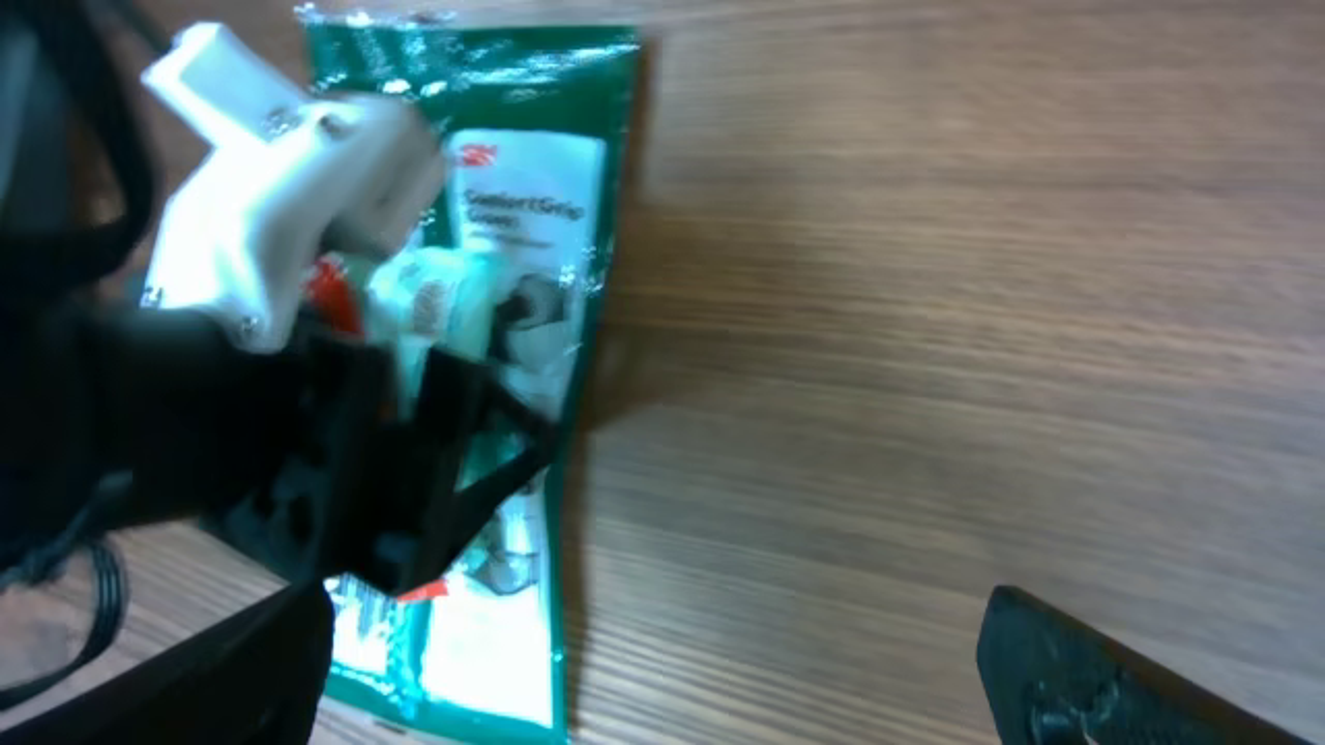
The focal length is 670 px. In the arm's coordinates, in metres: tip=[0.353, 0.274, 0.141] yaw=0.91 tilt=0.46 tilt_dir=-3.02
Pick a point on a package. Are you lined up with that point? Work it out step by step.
Package: pixel (448, 663)
Where the gripper would land: (800, 426)
Gap right in the image ~ -0.156 m
Gap up in the image ~ -0.122 m
Image right, in the arm's axes = (cos(yaw), sin(yaw)) = (cos(0.91), sin(0.91)) = (0.614, 0.790)
Image up, in the arm's axes = (-sin(yaw), cos(yaw)) = (-0.790, 0.614)
Move = gap right * image right + gap up * image up = -0.156 * (0.614, 0.790) + (-0.122) * (-0.790, 0.614) = (0.001, -0.198) m
New position = tip + move = (0.353, 0.274) + (0.001, -0.198) = (0.354, 0.076) m
Length of the move = sqrt(0.001**2 + (-0.198)**2) = 0.198 m
Lined up (within 0.02 m)? 0.198 >= 0.02, so no
